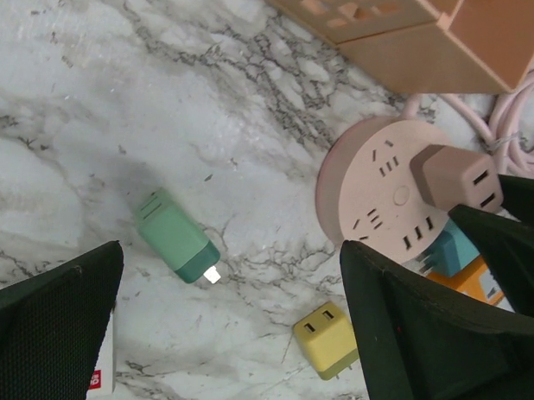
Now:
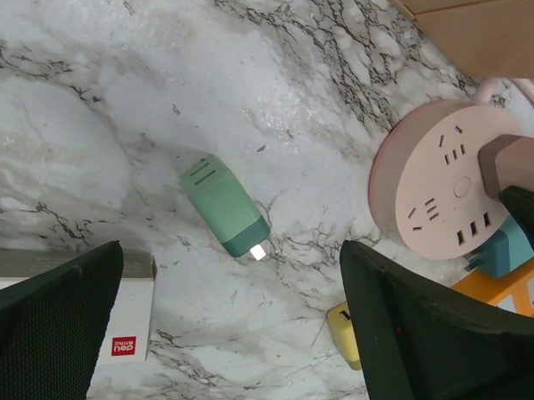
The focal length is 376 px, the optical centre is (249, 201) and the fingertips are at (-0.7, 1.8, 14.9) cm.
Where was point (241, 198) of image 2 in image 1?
[187, 227]
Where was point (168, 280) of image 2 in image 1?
[132, 311]
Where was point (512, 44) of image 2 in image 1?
[420, 65]
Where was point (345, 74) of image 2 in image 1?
[280, 102]
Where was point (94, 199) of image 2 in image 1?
[51, 240]
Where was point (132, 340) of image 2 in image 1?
[97, 374]
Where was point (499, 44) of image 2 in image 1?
[411, 65]
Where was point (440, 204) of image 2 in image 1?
[382, 213]
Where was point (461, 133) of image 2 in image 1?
[392, 146]
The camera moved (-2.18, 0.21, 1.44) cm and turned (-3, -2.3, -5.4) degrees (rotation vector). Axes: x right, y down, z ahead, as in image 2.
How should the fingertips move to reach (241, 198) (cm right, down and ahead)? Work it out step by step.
Same point in image 1: (187, 227)
Lens distortion: small
With the camera's turn undone = (187, 227) rotated by (3, 2.3, 5.4) degrees = (201, 202)
Parallax in x = 201 - 241 = -40 px
Pixels from centre = 201 - 249 = -48 px
Depth = (focal length * move right - pixels from centre * move ahead) / parallax = (376 * (-2.18) - (-48) * 1.44) / (-40) = (-819.68 - (-69.12)) / (-40) = -750.56 / (-40) = 18.8 cm
Right of the camera = (x - centre x) * depth / focal length = (241 - 249) * 18.8 / 376 = -0.4 cm
Down from the camera = (y - centre y) * depth / focal length = (198 - 201) * 18.8 / 376 = -0.2 cm
Offset = (right, down, depth) - fingertips = (-0.4, -0.2, 18.8) - (-0.7, 1.8, 14.9) = (0.3, -2.0, 3.9) cm
Between the fingers? no
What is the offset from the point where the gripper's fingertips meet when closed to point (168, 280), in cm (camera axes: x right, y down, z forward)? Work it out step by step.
Same point in image 1: (132, 311)
Lens distortion: small
With the camera's turn undone = (132, 311) rotated by (3, 2.3, 5.4) degrees = (141, 278)
Parallax in x = 141 - 168 = -27 px
Pixels from centre = 141 - 249 = -108 px
Depth = (focal length * move right - pixels from centre * move ahead) / parallax = (376 * (-2.18) - (-108) * 1.44) / (-27) = (-819.68 - (-155.52)) / (-27) = -664.16 / (-27) = 24.6 cm
Right of the camera = (x - centre x) * depth / focal length = (168 - 249) * 24.6 / 376 = -5.3 cm
Down from the camera = (y - centre y) * depth / focal length = (280 - 201) * 24.6 / 376 = 5.2 cm
Offset = (right, down, depth) - fingertips = (-5.3, 5.2, 24.6) - (-0.7, 1.8, 14.9) = (-4.6, 3.4, 9.7) cm
Between the fingers? no
